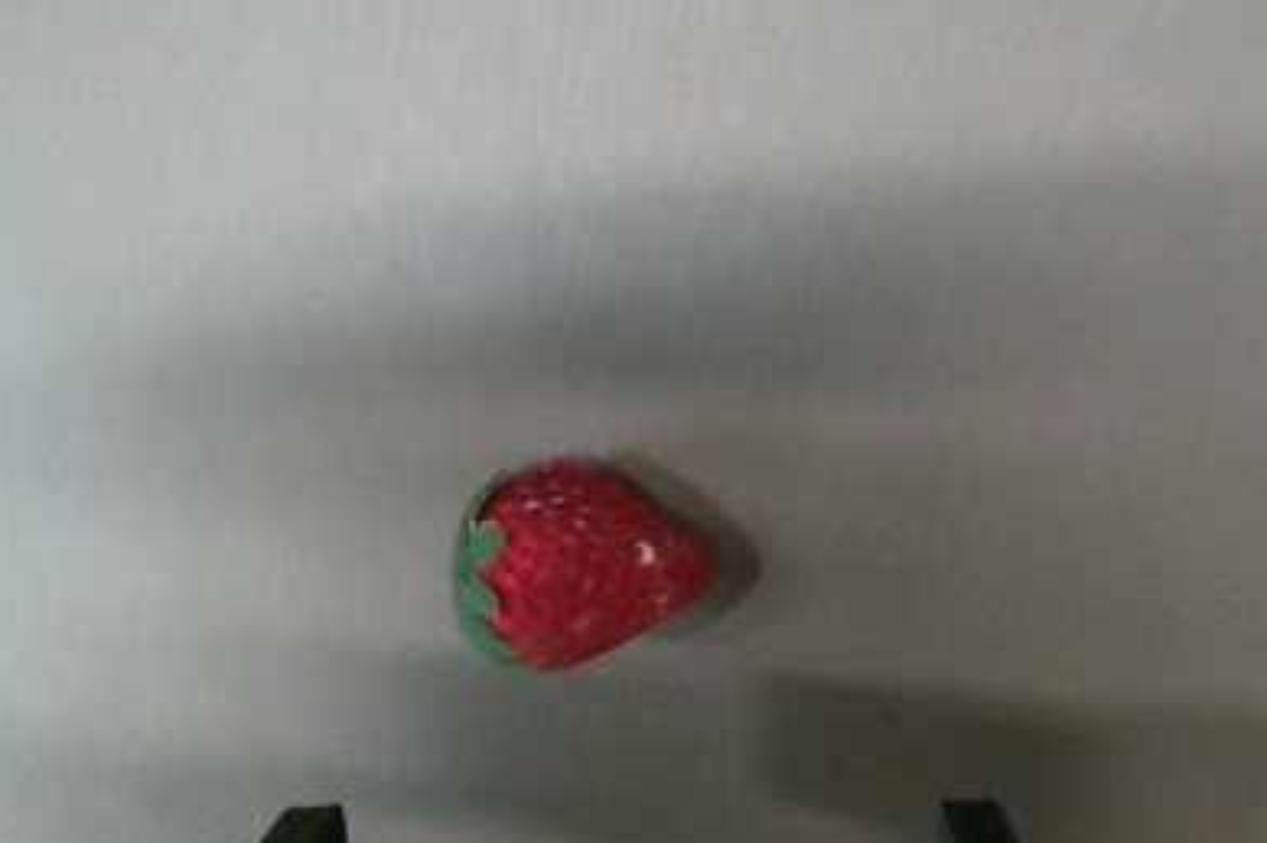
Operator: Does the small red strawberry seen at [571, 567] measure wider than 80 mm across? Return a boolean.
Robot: False
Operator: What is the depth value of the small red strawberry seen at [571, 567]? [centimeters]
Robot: About 18.8 cm
